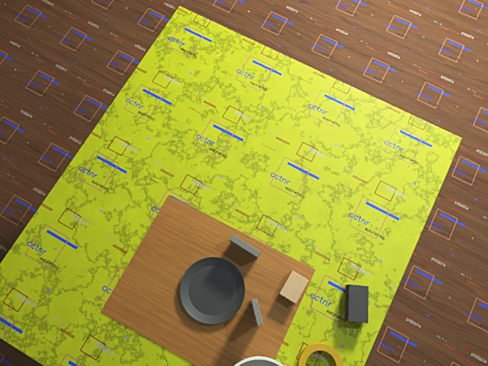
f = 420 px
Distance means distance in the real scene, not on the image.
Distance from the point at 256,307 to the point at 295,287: 14 cm
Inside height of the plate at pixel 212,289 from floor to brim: 1 cm
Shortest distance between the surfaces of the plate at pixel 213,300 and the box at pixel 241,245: 4 cm
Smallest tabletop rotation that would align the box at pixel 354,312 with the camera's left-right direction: 84 deg
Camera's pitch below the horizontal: 74 deg
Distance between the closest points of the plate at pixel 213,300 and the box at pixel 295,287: 9 cm
